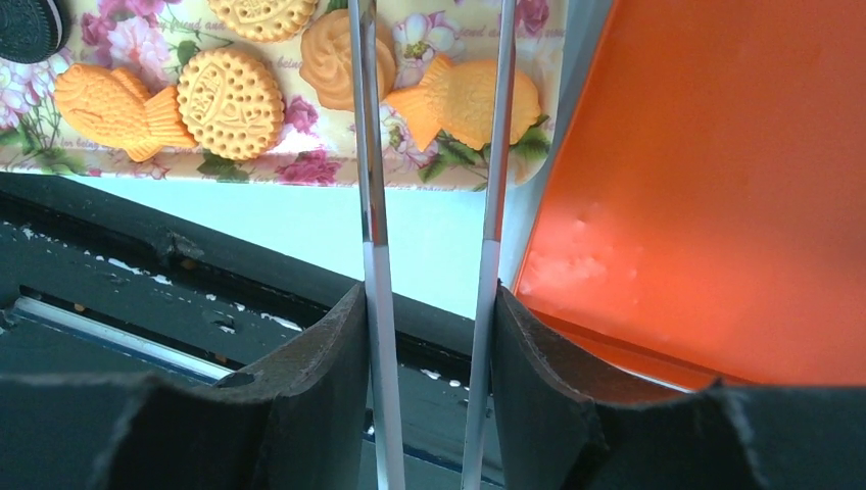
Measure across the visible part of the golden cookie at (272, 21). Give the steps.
Real size ≈ 3.6 cm
Edges: (222, 21), (308, 21)
Size in the image = 308 - 222 = 86 px
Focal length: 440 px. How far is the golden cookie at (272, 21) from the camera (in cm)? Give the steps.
Distance = focal length * real size / size in the image = 440 * 3.6 / 86 = 18.4 cm
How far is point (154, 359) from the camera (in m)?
0.27
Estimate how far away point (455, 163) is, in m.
0.20
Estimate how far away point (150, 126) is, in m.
0.20
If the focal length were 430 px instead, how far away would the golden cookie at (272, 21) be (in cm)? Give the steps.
Distance = focal length * real size / size in the image = 430 * 3.6 / 86 = 18.0 cm
